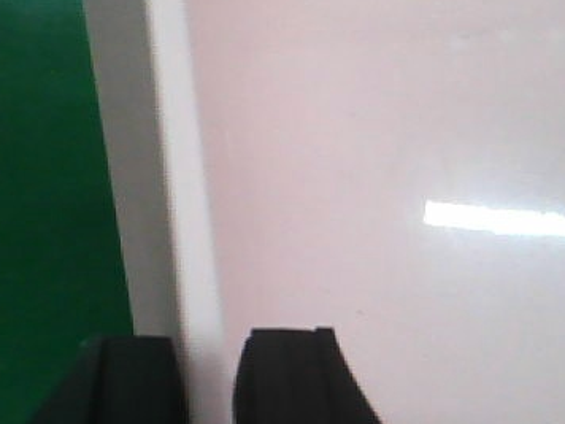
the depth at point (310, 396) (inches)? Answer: 3.6
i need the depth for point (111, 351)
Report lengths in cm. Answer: 10.0
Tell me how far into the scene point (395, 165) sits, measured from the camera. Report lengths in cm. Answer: 22.7
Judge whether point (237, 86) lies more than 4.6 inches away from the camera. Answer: Yes.
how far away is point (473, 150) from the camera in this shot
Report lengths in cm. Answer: 23.2
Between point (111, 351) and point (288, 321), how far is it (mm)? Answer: 116
